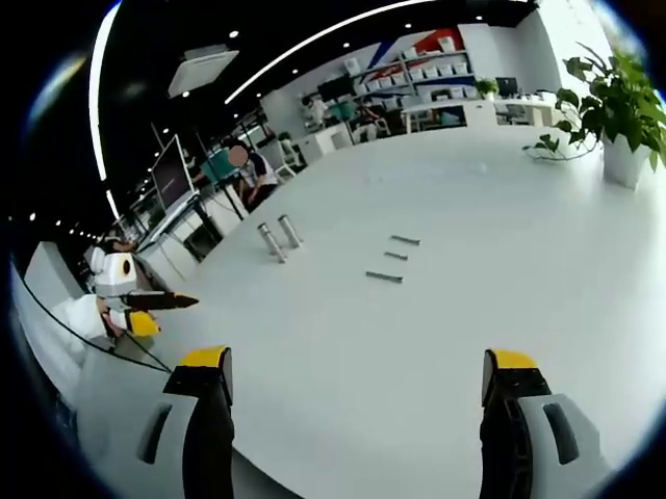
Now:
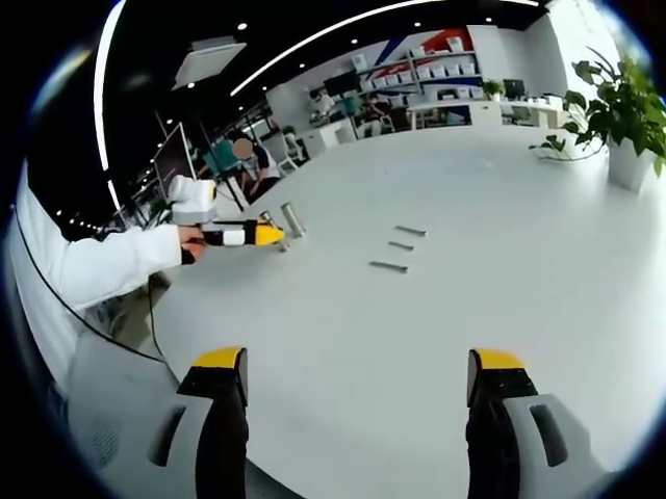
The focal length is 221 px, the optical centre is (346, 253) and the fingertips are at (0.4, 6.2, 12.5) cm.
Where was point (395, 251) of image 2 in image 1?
[390, 261]
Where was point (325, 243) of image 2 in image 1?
[321, 254]
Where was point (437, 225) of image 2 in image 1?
[432, 231]
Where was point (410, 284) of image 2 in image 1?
[406, 293]
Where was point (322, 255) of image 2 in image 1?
[318, 266]
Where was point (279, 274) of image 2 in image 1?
[276, 285]
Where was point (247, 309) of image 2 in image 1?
[246, 320]
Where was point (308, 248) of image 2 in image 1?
[305, 259]
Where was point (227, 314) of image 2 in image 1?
[227, 325]
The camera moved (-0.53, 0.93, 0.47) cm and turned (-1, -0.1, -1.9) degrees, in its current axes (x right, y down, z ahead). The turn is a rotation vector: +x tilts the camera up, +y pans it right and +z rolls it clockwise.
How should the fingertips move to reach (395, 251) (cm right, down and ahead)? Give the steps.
Same point in image 1: (390, 261)
Lens distortion: small
With the camera's turn undone = (390, 261) rotated by (1, 0.1, 1.9) degrees = (390, 259)
Shift in y = 259 − 251 = 8 px, too small to triangulate
Depth ≈ 28.0 cm
Right of the camera = (x − centre x) × depth ÷ focal length = (395 − 346) × 28.0 ÷ 221 = 6.2 cm
Down from the camera = (y − centre y) × depth ÷ focal length = (251 − 253) × 28.0 ÷ 221 = -0.3 cm
From the fingertips = (right, down, depth) − fingertips = (6.2, -0.3, 28.0) − (0.4, 6.2, 12.5) = (5.8, -6.5, 15.5) cm
Would closing now pinch that exact spot? no
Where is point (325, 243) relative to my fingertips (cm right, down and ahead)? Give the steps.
Same point in image 1: (321, 254)
Lens distortion: small
With the camera's turn undone = (321, 254) rotated by (1, 0.1, 1.9) degrees = (321, 249)
Shift in y = 249 − 243 = 6 px, too small to triangulate
Depth ≈ 34.9 cm
Right of the camera = (x − centre x) × depth ÷ focal length = (325 − 346) × 34.9 ÷ 221 = -3.3 cm
Down from the camera = (y − centre y) × depth ÷ focal length = (243 − 253) × 34.9 ÷ 221 = -1.6 cm
From the fingertips = (right, down, depth) − fingertips = (-3.3, -1.6, 34.9) − (0.4, 6.2, 12.5) = (-3.7, -7.8, 22.4) cm
Would closing now pinch that exact spot? no
